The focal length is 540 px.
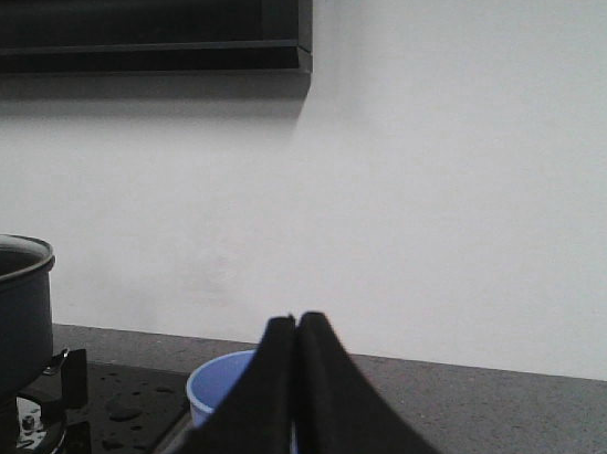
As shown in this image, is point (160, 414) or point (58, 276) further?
point (58, 276)

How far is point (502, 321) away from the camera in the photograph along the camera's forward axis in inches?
22.10

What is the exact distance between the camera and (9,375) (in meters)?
0.371

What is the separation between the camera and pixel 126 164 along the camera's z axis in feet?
2.066

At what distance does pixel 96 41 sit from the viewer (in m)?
0.574

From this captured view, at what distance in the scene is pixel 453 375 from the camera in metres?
0.559

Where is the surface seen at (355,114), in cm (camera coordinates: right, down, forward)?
(5.4, -11.7, 55.8)

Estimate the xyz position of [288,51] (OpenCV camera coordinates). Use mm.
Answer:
(-14, -163, 497)

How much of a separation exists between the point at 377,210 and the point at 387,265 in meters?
0.060

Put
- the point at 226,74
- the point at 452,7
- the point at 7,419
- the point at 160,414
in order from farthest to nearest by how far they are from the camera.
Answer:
the point at 226,74
the point at 452,7
the point at 160,414
the point at 7,419

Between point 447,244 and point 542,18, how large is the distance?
232 millimetres

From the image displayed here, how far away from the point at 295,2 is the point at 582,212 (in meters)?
0.335

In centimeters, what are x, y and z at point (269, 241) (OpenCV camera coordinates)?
(-3.8, 1.6, 60.4)

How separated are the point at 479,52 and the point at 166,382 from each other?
1.435ft

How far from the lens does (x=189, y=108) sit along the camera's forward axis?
1.969ft

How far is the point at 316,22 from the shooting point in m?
0.549

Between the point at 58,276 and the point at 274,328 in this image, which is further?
the point at 58,276

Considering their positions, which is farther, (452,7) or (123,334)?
(123,334)

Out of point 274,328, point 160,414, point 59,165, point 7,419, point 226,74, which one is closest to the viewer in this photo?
point 274,328

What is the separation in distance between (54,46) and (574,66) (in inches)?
20.34

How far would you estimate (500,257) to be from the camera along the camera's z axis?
1.801 ft

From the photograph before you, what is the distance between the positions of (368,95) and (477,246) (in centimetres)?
19.0

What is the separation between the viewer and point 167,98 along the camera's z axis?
0.604m
